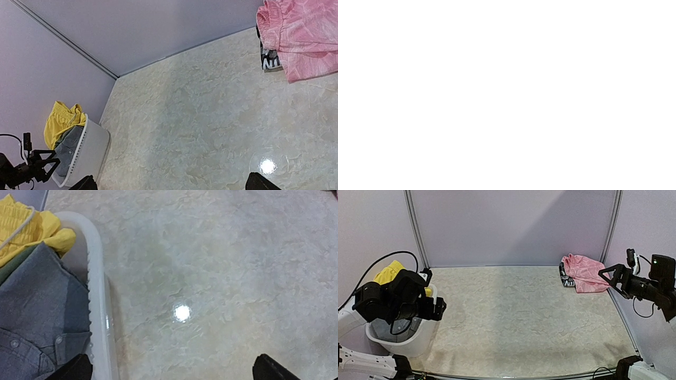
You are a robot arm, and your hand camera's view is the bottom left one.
Determine the lateral and vertical displacement of the end effector required to align it with the bright yellow garment at column 13, row 233 in the gripper's own frame. In cm, please. Just the number. Use signs: + is left and up. [+19.7, +4.6]
Forward gap along the gripper's pointing direction between gripper tips and the bright yellow garment at column 13, row 233? In cm, please. Just the number. 12.5
How far should you strafe to line up with the grey button-up shirt at column 31, row 322? In cm, please. Just the number. Count left as positive. +19.7
